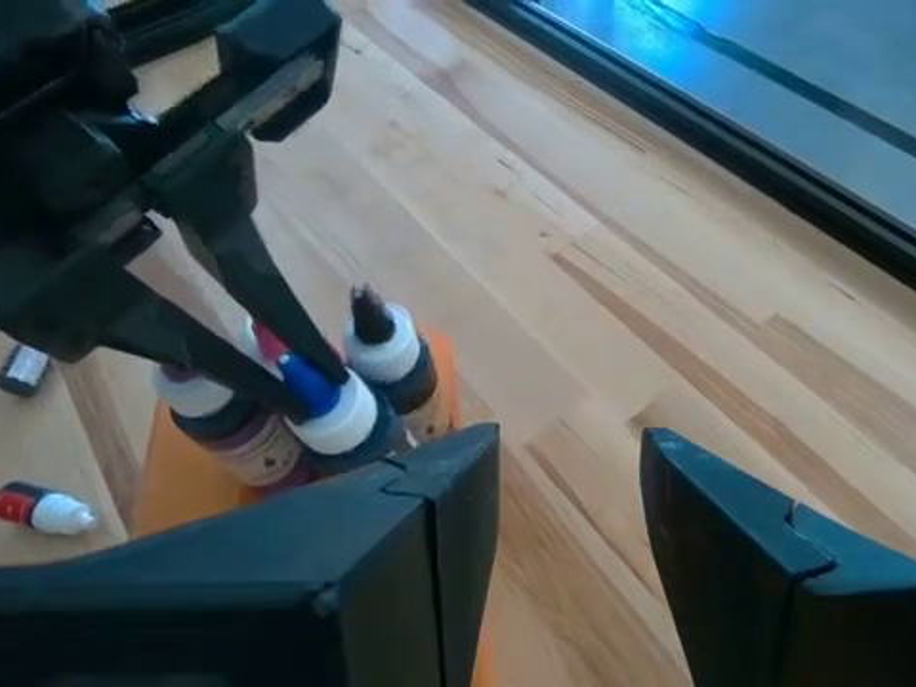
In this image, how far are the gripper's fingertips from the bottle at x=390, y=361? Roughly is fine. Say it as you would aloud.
Thirteen centimetres
